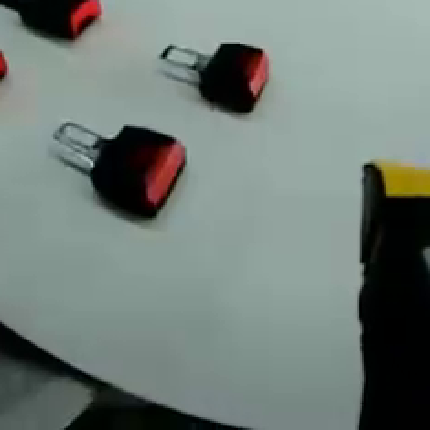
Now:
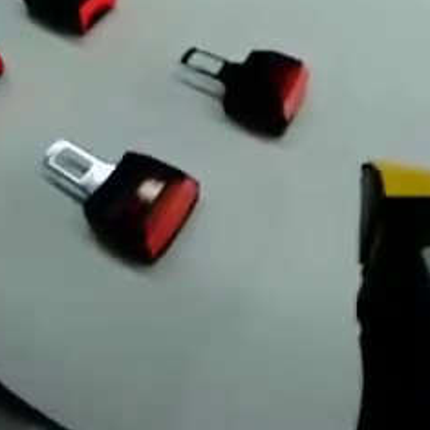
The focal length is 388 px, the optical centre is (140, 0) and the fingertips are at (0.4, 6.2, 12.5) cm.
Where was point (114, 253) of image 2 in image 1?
[117, 211]
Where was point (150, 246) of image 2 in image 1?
[151, 198]
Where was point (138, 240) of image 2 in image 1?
[139, 194]
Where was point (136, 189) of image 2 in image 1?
[134, 153]
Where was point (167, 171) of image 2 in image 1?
[160, 138]
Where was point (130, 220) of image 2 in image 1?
[132, 177]
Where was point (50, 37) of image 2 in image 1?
[44, 43]
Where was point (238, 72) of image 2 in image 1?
[210, 62]
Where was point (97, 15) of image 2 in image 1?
[86, 23]
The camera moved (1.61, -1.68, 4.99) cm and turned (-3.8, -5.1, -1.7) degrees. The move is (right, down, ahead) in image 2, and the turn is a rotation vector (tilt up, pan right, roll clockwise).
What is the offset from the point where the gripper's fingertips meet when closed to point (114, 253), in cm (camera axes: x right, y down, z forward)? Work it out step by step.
In image 1: (117, 211)
Lens distortion: too large to triangulate
Depth ≈ 17.4 cm
Right of the camera ≈ -1.4 cm
Down from the camera ≈ 13.4 cm
Offset = (right, down, depth) - fingertips = (-1.4, 13.4, 17.4) - (0.4, 6.2, 12.5) = (-1.8, 7.2, 4.9) cm
Would the fingertips close on that exact spot? no
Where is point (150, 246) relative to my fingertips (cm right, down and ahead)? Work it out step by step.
In image 1: (151, 198)
Lens distortion: too large to triangulate
Depth ≈ 15.9 cm
Right of the camera ≈ 0.5 cm
Down from the camera ≈ 11.8 cm
Offset = (right, down, depth) - fingertips = (0.5, 11.8, 15.9) - (0.4, 6.2, 12.5) = (0.1, 5.6, 3.4) cm
Would the fingertips close on that exact spot? no
